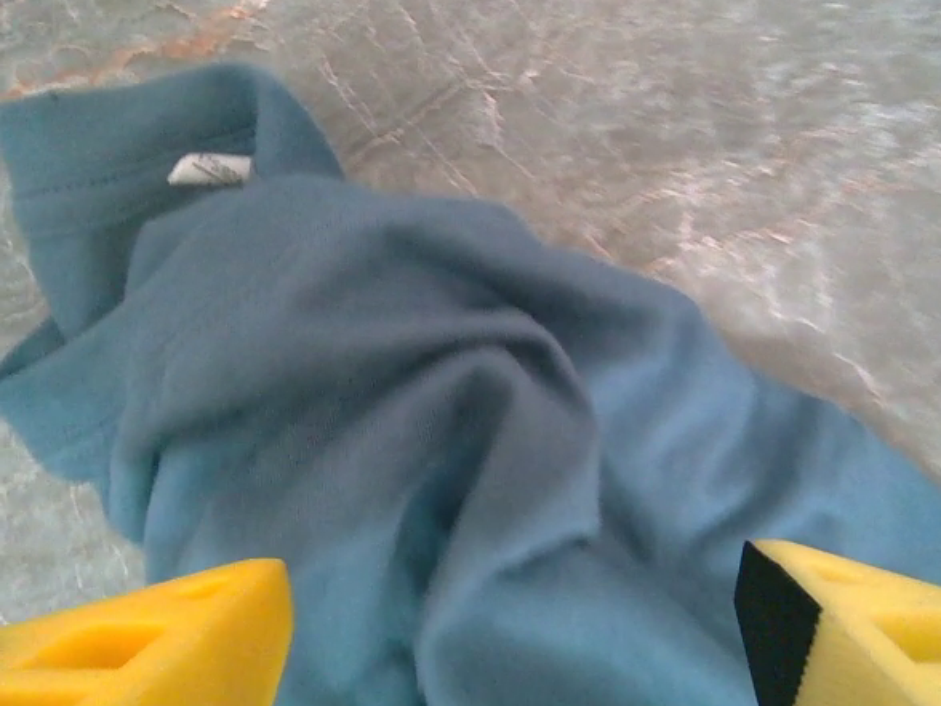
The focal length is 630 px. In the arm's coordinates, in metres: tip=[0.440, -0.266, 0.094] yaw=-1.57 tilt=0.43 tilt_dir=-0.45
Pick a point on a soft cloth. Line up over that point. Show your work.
Soft cloth: pixel (506, 460)
Going straight down, the gripper lands at: (491, 527)
Gap right in the picture ≈ 0.004 m
Gap up in the picture ≈ 0.011 m
Picture right, in the arm's axes = (cos(yaw), sin(yaw)) = (cos(-1.57), sin(-1.57)) = (0.001, -1.000)
Picture up, in the arm's axes = (-sin(yaw), cos(yaw)) = (1.000, 0.001)
Move = gap right × picture right + gap up × picture up = 0.004 × (0.001, -1.000) + 0.011 × (1.000, 0.001) = (0.011, -0.004) m
Target = tip + move = (0.440, -0.266) + (0.011, -0.004) = (0.451, -0.270) m
Length of the move = √(0.011² + (-0.004)²) = 0.012 m
Lined up already (within 0.02 m)? 0.012 < 0.02, so yes
